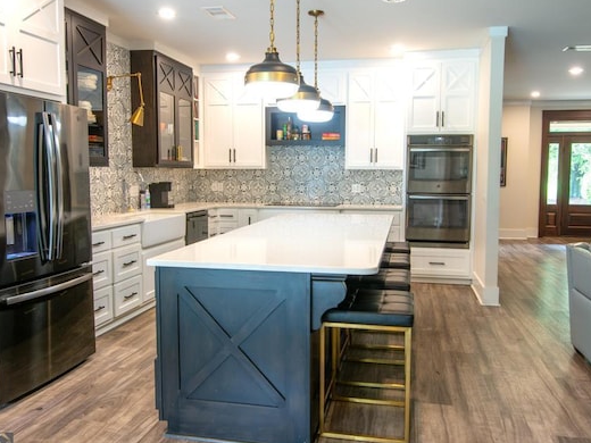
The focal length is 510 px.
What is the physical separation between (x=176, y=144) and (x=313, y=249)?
11.0 ft

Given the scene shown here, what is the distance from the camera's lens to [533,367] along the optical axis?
11.2 feet

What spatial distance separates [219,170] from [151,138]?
1669 millimetres

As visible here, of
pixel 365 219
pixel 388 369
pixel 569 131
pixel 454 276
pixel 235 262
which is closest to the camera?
pixel 235 262

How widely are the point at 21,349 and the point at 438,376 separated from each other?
2.49 metres

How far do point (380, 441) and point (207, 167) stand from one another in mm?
4614

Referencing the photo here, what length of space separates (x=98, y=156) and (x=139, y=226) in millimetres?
663

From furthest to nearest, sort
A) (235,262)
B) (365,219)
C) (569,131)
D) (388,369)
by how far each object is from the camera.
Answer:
1. (569,131)
2. (365,219)
3. (388,369)
4. (235,262)

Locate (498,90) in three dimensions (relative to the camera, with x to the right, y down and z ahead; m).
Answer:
(1.89, -1.23, 4.71)

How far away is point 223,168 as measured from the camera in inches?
257

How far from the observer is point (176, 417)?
8.32ft

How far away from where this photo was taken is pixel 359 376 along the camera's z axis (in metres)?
3.25

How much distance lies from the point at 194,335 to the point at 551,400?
2055mm

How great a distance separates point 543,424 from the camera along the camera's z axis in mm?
2634

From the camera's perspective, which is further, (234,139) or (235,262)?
(234,139)

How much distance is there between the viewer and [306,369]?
2.36 m

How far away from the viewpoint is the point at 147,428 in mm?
2621

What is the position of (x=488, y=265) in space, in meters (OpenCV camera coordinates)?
(1.86, 0.42, 4.89)

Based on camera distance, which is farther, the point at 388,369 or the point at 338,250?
the point at 388,369

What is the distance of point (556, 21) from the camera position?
439 cm

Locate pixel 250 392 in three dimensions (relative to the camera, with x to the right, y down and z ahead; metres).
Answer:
(-0.21, 0.81, 2.45)

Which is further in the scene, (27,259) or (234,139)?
(234,139)

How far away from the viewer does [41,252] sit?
9.81ft
